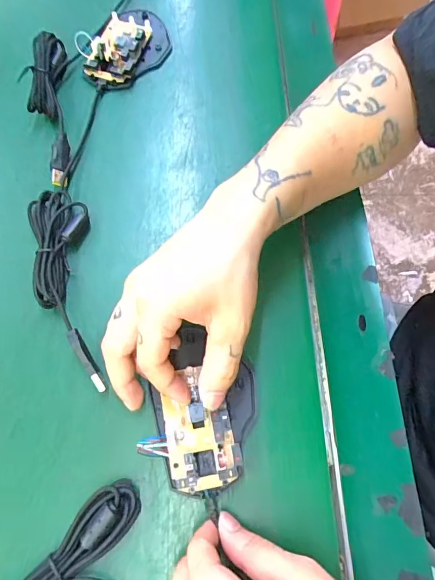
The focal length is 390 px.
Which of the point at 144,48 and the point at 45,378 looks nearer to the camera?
the point at 45,378

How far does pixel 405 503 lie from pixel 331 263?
0.175 m

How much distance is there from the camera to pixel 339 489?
0.856 ft

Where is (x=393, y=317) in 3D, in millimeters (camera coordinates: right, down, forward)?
(204, 31, 455)

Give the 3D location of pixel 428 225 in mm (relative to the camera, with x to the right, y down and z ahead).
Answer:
(661, -200, 1229)

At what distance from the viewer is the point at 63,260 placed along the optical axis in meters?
0.314

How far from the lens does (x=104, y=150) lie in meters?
0.356

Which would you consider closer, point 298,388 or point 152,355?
point 152,355

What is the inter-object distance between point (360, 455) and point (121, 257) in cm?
23.0

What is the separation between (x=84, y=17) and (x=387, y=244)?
3.382 feet

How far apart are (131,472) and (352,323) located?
0.637ft

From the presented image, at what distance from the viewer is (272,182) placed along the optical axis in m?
0.255

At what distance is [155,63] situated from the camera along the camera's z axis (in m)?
0.400

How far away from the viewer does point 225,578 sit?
0.199 m

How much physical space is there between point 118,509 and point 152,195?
24.0 centimetres

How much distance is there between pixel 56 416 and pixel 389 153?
31.6cm

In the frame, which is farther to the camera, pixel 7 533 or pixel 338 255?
pixel 338 255

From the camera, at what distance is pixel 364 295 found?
1.003ft

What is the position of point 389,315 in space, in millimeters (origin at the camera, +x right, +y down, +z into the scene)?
(201, 29, 457)

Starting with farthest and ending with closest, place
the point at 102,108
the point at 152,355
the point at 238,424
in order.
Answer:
the point at 102,108 → the point at 238,424 → the point at 152,355

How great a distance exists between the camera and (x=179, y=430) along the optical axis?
267 millimetres

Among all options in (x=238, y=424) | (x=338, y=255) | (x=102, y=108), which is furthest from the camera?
(x=102, y=108)

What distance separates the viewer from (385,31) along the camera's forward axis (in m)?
1.500
